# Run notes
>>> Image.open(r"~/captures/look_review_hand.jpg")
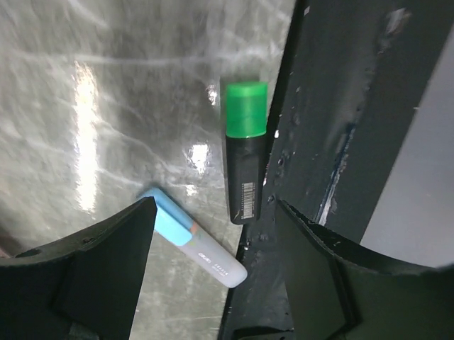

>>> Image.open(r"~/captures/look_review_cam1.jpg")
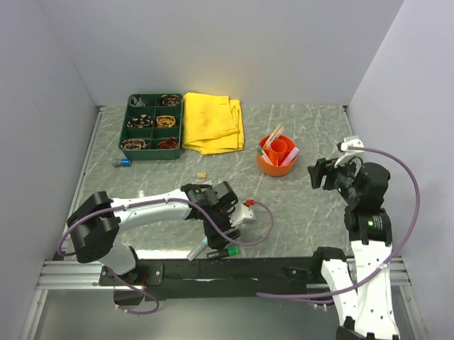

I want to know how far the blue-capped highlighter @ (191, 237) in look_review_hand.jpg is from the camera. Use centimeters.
20.1 cm
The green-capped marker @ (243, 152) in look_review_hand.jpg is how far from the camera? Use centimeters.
18.2 cm
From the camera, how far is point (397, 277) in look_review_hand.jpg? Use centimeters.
4.4 cm
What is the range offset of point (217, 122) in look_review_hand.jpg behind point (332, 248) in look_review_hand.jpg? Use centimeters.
10.5 cm
